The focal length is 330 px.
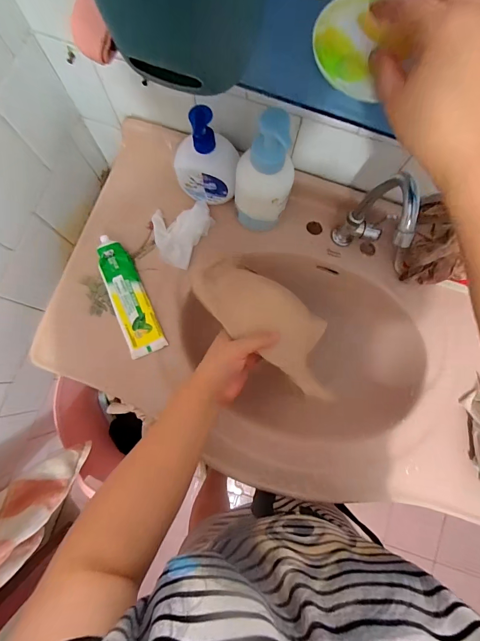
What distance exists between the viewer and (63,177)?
58.1 cm

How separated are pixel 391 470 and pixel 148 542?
13.94 inches

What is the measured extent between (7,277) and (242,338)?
0.43 meters

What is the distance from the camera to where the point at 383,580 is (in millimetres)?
243

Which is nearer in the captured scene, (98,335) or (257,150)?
(257,150)

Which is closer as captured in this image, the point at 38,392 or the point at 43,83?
the point at 43,83

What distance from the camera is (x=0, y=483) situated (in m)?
0.71

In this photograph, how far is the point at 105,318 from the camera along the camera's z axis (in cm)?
52.3

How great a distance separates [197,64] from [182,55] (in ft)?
0.04

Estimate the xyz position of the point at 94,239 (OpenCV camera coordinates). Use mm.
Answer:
(-236, -132, 535)

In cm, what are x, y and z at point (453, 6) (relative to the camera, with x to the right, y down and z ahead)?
(13.3, -19.6, 20.6)

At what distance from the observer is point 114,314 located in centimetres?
52.2

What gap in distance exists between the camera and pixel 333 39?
0.27 metres

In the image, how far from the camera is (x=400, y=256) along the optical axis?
0.55 m

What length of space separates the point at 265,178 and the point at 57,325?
14.90 inches

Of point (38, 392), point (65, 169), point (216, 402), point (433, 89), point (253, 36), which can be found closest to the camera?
point (433, 89)

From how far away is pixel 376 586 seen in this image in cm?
23.9

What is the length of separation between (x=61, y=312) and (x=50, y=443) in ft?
2.00

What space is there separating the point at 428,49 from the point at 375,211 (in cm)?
30.2

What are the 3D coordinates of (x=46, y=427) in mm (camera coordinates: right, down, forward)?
(-467, 258, 798)

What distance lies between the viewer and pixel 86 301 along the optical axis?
525 millimetres

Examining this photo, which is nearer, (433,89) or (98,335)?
(433,89)

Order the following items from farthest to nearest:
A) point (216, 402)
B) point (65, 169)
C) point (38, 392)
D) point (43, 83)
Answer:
point (38, 392)
point (65, 169)
point (43, 83)
point (216, 402)
